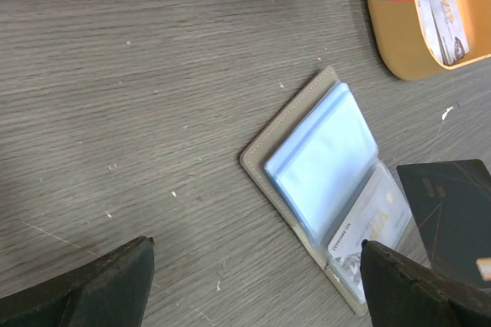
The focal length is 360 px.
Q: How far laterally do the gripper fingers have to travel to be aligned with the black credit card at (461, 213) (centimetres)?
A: 11.2 centimetres to the right
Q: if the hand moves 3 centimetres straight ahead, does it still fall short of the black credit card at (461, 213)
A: yes
